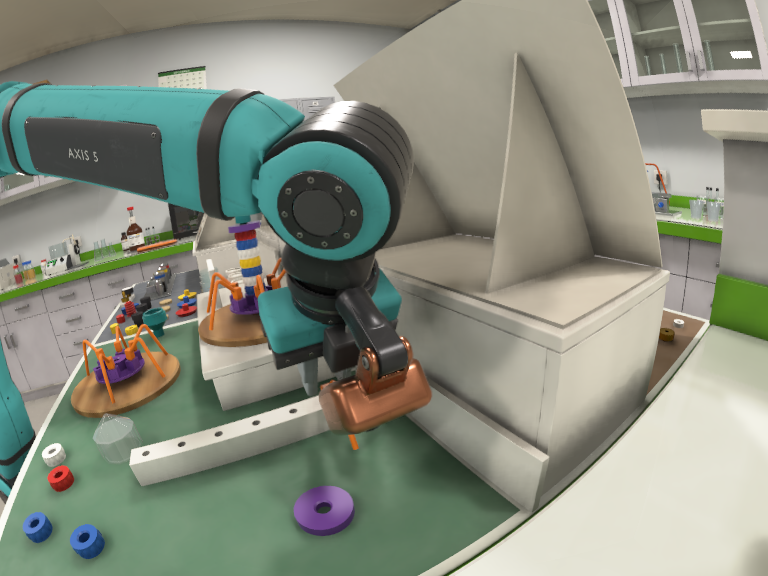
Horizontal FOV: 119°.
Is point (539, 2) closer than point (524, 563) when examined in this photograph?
No

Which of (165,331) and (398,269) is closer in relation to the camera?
(398,269)

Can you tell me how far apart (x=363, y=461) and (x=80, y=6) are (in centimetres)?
318.8

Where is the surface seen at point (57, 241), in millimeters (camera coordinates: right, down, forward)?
(-2715, -387, 2210)

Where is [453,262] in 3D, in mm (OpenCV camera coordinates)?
(77, -28, 405)

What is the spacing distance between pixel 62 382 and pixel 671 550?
3.127 meters

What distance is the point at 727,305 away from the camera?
34.0 cm

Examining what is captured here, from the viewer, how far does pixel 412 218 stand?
0.538m

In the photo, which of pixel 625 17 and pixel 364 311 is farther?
pixel 625 17

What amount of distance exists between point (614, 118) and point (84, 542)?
573mm

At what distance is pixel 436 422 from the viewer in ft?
1.127

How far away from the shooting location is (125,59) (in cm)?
214.9

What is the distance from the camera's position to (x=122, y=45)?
6.872ft

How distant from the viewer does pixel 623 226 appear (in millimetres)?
310

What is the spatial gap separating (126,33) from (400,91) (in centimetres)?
335.5

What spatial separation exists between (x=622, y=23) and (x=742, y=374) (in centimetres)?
206.4

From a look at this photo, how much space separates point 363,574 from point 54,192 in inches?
135.90

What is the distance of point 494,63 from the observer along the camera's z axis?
0.949ft

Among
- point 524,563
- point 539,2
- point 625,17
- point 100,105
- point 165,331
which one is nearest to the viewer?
point 524,563

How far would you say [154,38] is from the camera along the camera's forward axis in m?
2.220

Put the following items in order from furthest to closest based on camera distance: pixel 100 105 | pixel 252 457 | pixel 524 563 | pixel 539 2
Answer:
pixel 252 457 > pixel 539 2 > pixel 100 105 > pixel 524 563

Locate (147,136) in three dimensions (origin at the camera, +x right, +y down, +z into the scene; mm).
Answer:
(-146, -94, 182)

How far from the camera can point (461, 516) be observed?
9.80 inches
